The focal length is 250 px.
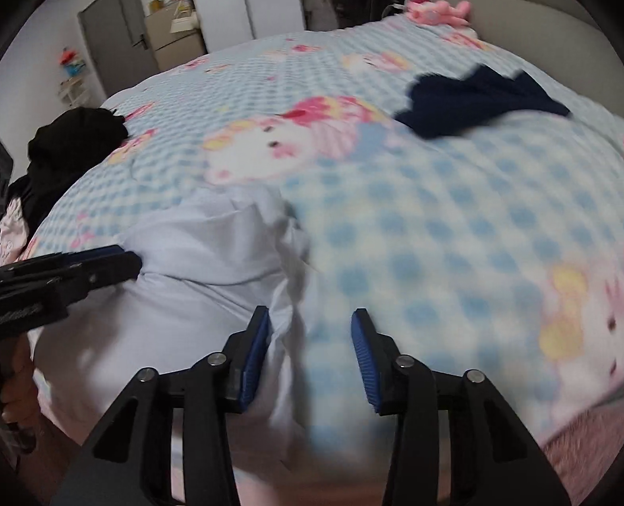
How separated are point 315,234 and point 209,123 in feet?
0.94

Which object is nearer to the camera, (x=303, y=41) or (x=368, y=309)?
(x=368, y=309)

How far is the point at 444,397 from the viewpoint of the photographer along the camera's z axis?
62mm

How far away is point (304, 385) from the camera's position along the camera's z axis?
9.8 cm

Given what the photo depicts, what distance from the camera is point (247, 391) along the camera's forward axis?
0.222 ft

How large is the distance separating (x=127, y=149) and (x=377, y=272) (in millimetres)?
469

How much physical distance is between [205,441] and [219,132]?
0.32 metres

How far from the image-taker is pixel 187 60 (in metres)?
1.41

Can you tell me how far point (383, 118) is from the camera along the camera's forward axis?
0.797 feet

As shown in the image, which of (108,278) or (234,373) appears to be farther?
(108,278)

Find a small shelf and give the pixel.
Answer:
[73,85]

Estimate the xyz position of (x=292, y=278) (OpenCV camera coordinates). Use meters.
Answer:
(-0.010, 0.013, 0.124)

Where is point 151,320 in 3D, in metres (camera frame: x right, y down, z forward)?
(-0.087, 0.037, 0.109)

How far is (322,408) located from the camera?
0.09 m

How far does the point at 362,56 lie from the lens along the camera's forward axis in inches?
16.67

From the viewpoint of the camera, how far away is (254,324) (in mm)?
96

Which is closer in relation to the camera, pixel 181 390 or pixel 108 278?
pixel 181 390

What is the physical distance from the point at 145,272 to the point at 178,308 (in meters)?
0.04
